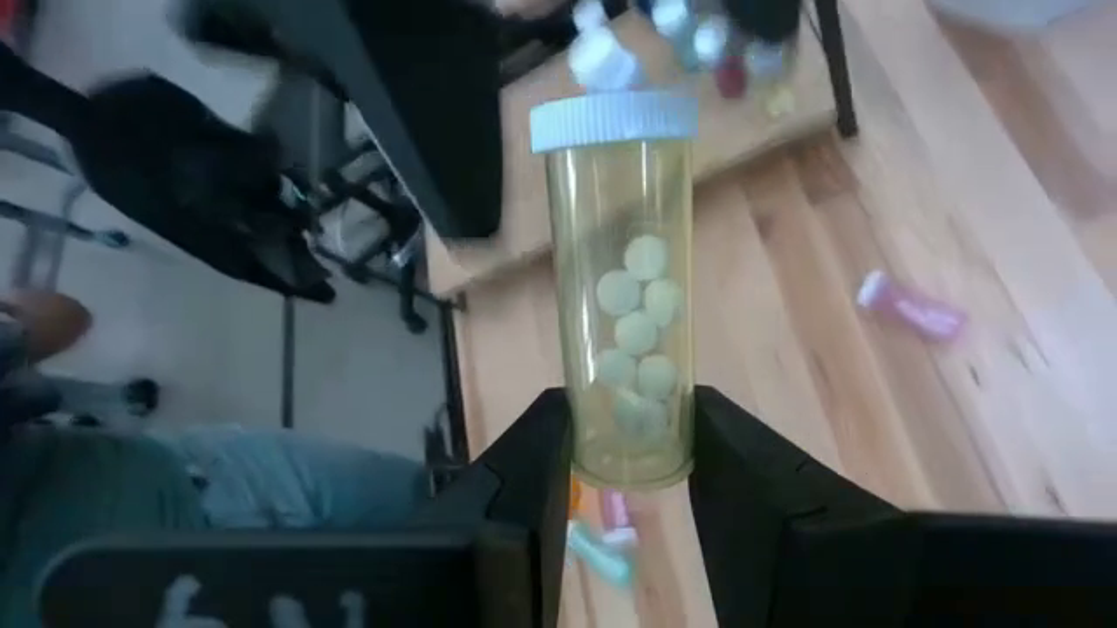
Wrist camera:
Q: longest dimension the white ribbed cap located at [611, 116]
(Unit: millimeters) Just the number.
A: 26
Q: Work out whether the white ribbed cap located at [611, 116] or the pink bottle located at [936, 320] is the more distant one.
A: pink bottle
